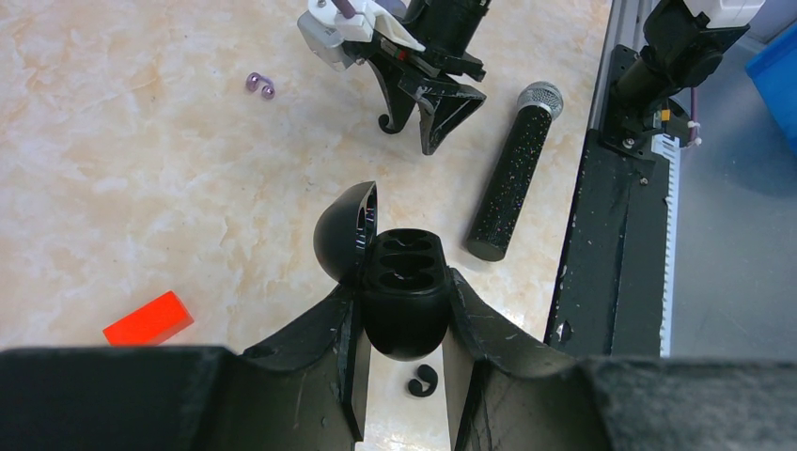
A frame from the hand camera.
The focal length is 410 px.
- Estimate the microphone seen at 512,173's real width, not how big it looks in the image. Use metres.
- roughly 0.039 metres
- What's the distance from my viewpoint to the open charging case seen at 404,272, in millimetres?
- roughly 119 millimetres
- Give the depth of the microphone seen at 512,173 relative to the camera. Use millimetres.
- roughly 413 millimetres
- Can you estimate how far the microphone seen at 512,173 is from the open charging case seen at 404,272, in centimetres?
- roughly 32.1 centimetres
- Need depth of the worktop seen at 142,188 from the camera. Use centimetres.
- roughly 35.3 centimetres
